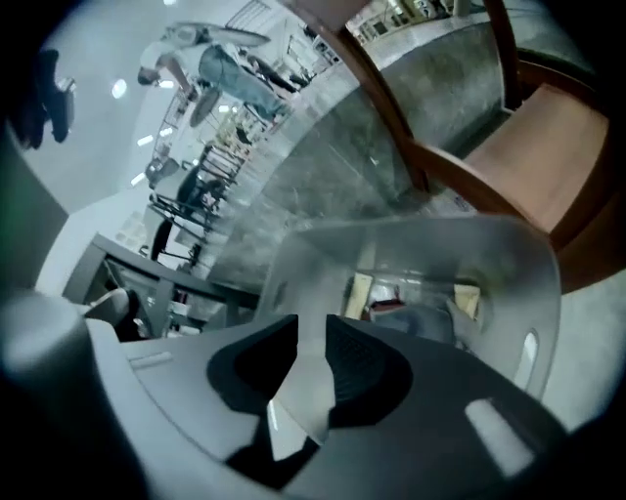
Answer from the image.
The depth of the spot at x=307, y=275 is 34 centimeters.
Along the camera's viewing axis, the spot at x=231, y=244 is 41 centimeters out.
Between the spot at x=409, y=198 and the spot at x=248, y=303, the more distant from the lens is the spot at x=248, y=303.
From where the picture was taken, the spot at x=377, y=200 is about 40 centimeters away.
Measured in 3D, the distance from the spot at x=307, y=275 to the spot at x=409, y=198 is 35 centimeters.
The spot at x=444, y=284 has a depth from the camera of 25 centimeters.
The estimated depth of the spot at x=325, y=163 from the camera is 30 centimeters.
